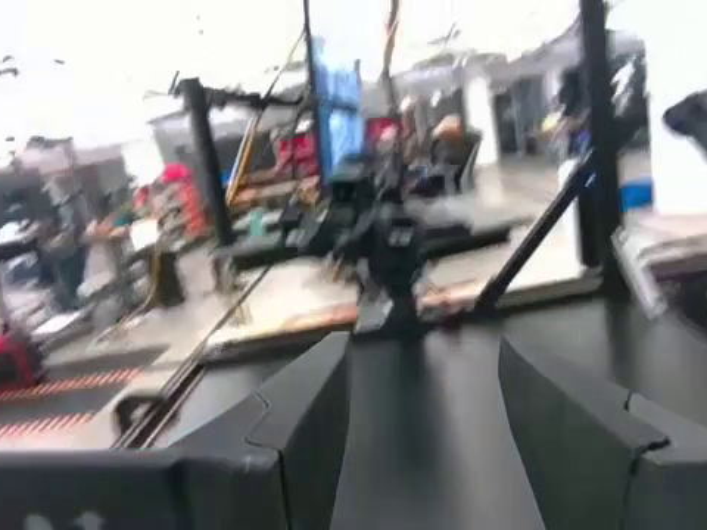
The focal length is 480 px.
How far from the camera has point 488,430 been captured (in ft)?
1.56

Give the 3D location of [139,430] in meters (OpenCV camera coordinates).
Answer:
(-0.283, 0.220, 0.646)

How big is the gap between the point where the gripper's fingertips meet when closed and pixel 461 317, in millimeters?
646

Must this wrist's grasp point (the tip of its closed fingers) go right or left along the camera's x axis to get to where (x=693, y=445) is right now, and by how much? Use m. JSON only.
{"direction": "right", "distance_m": 0.025}

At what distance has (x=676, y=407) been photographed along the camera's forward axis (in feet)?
1.43

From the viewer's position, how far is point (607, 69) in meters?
0.68

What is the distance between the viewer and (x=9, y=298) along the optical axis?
146.85 inches

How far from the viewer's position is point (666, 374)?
485 millimetres

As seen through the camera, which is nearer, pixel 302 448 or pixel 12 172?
pixel 302 448

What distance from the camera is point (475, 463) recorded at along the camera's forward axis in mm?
439

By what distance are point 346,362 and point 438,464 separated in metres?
0.40

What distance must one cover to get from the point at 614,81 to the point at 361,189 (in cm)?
42.3

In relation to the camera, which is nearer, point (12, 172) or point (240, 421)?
point (240, 421)

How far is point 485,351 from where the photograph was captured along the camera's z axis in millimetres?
624

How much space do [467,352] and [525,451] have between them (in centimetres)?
56.1

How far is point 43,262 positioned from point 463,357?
4042 millimetres

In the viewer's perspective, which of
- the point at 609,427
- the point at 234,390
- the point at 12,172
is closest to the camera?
the point at 609,427

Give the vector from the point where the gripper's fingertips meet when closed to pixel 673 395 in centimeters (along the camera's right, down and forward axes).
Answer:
(30.3, 11.0, 34.3)

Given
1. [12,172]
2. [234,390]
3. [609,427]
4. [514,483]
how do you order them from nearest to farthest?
1. [609,427]
2. [514,483]
3. [234,390]
4. [12,172]

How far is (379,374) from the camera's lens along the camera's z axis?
63.2 centimetres

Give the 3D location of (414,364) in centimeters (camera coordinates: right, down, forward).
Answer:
(8.3, 13.3, 63.5)

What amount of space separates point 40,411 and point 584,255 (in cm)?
291.3

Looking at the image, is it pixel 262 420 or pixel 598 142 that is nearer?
pixel 262 420

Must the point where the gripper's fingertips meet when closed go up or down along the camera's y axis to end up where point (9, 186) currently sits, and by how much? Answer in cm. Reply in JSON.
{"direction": "up", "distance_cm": 60.4}

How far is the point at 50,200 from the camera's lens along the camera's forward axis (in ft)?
12.34

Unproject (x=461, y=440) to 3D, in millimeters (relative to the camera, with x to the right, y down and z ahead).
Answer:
(109, 177, 471)

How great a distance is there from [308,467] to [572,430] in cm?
4.0
